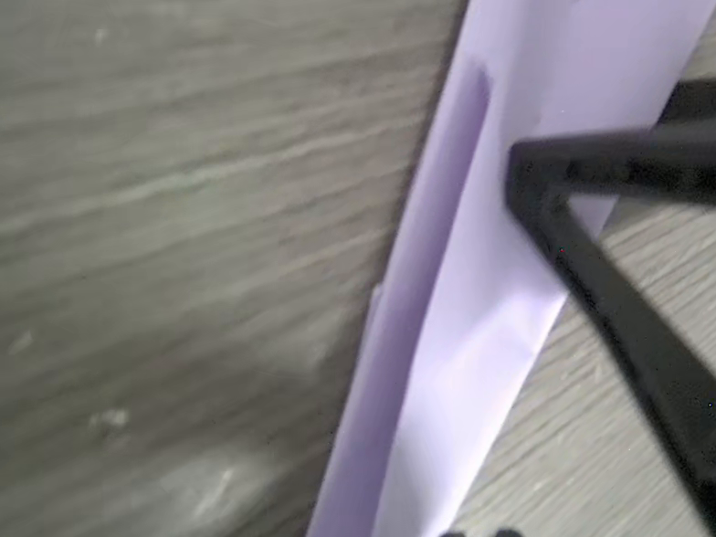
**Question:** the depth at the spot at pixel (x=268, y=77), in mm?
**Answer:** Roughly 100 mm from the viewpoint.

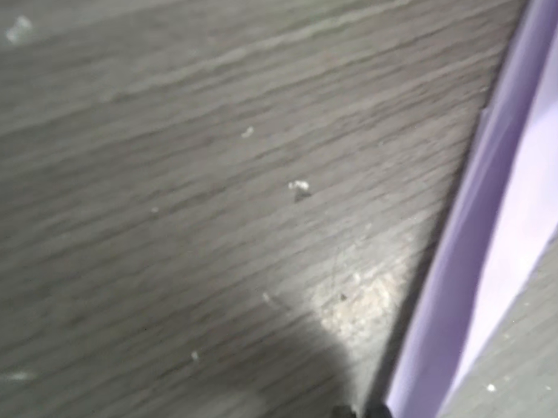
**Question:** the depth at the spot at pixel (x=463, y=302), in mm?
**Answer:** Roughly 103 mm from the viewpoint.

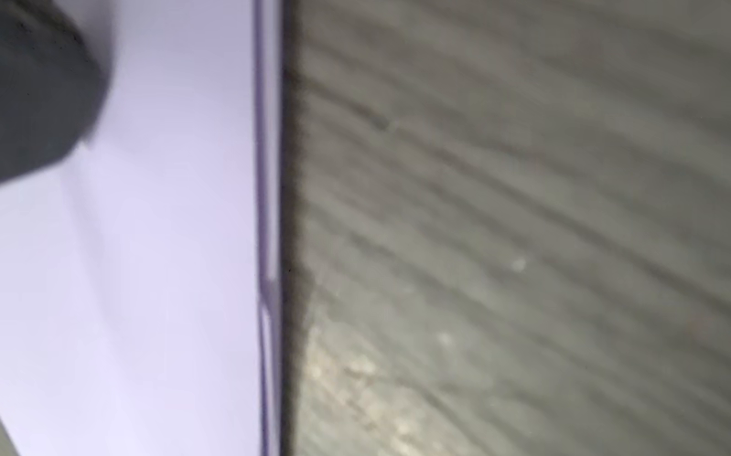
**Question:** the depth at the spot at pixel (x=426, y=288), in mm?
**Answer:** Roughly 64 mm from the viewpoint.

